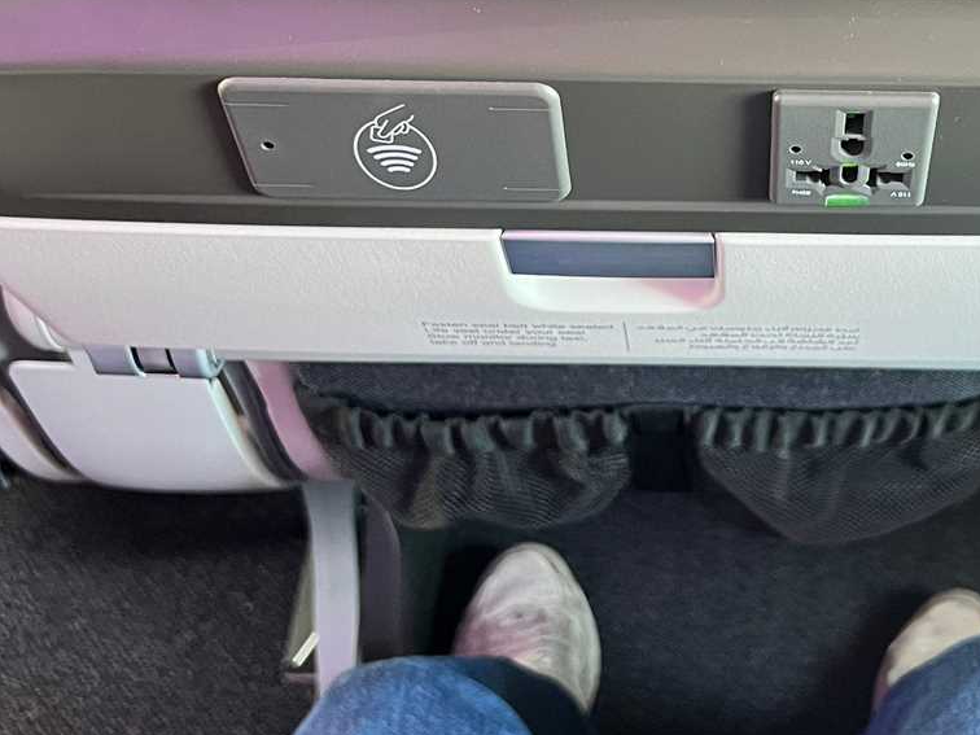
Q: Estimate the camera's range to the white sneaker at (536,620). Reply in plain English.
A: The white sneaker at (536,620) sits 1003 mm from the camera.
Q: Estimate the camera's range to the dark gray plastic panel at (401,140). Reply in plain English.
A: The dark gray plastic panel at (401,140) sits 590 mm from the camera.
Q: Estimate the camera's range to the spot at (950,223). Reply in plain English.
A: The spot at (950,223) sits 625 mm from the camera.
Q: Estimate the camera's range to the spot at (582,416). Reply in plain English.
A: The spot at (582,416) sits 792 mm from the camera.
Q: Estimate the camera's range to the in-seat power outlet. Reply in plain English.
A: The in-seat power outlet sits 591 mm from the camera.
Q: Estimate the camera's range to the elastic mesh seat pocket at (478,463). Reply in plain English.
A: The elastic mesh seat pocket at (478,463) sits 815 mm from the camera.
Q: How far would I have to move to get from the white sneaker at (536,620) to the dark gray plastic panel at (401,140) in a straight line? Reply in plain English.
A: Measured point to point, the white sneaker at (536,620) and the dark gray plastic panel at (401,140) are 454 mm apart.
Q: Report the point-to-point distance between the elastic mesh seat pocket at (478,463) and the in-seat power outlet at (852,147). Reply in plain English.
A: Between the elastic mesh seat pocket at (478,463) and the in-seat power outlet at (852,147), the distance is 291 mm.
